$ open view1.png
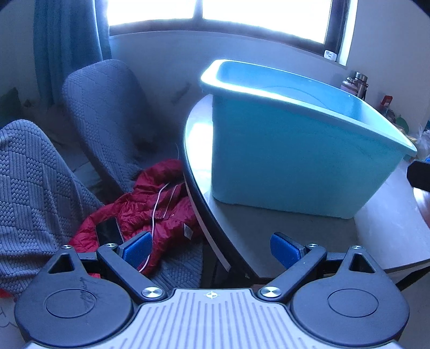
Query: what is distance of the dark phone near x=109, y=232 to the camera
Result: 52.7 centimeters
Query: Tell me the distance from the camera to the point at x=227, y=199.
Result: 29.0 centimeters
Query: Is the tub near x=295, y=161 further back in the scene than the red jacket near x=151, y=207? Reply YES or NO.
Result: NO
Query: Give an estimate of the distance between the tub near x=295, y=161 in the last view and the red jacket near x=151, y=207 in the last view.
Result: 47.0 centimeters
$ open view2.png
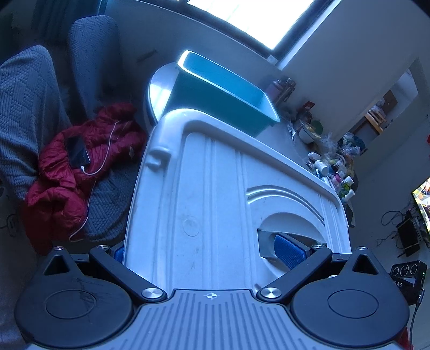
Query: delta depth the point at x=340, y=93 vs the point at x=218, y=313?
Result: 111.6 centimeters
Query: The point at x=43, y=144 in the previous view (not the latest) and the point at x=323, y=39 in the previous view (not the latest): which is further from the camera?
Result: the point at x=323, y=39 in the previous view (not the latest)
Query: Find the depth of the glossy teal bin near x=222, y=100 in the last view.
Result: 49.6 centimeters
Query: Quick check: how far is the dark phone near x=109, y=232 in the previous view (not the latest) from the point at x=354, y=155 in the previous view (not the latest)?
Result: 60.4 centimeters
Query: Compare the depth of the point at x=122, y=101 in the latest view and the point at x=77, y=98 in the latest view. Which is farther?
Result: the point at x=122, y=101 in the latest view
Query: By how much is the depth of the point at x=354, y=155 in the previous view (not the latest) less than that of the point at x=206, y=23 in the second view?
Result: 75.5 centimeters
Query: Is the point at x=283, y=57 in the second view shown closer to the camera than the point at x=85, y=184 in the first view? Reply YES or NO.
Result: NO
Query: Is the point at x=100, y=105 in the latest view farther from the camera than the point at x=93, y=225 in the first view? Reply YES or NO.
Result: YES
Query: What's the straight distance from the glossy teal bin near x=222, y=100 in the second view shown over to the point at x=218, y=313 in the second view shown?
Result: 51.7 centimeters
